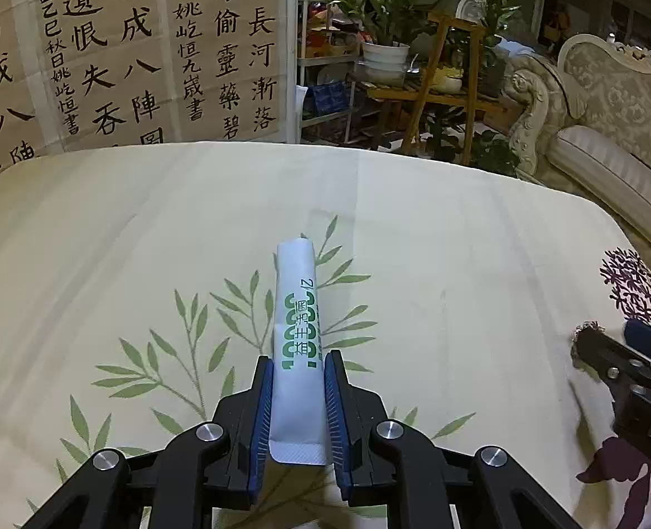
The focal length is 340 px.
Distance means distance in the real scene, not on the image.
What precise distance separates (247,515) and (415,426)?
0.259ft

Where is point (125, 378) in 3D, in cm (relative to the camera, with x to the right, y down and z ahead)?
(-9.4, 5.3, 13.5)

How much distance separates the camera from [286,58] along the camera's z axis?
79.9cm

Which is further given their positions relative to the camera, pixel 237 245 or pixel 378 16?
pixel 378 16

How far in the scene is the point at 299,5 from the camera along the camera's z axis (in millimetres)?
886

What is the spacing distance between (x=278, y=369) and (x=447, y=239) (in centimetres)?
16.1

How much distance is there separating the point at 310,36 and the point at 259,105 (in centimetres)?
50.0

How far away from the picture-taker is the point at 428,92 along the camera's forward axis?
0.985 metres

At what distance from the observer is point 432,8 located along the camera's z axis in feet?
3.781

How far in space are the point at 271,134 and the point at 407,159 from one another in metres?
0.718

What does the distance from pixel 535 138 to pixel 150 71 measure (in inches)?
57.65

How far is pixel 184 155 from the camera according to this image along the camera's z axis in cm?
29.1

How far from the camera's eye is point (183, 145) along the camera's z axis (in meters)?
0.308

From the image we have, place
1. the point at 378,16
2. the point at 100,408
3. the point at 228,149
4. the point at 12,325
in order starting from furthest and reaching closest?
the point at 378,16
the point at 228,149
the point at 12,325
the point at 100,408

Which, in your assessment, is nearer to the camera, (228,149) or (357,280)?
(357,280)

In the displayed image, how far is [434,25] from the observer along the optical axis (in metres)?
0.846

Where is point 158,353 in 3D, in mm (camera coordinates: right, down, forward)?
(-80, 43, 148)

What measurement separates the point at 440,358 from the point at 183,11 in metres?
0.809

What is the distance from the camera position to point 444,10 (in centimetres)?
116.4

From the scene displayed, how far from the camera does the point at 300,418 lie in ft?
0.340

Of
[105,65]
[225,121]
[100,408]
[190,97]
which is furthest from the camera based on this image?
[225,121]

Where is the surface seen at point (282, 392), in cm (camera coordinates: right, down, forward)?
(-1.4, 4.3, 10.9)

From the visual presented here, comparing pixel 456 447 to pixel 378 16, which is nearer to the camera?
pixel 456 447
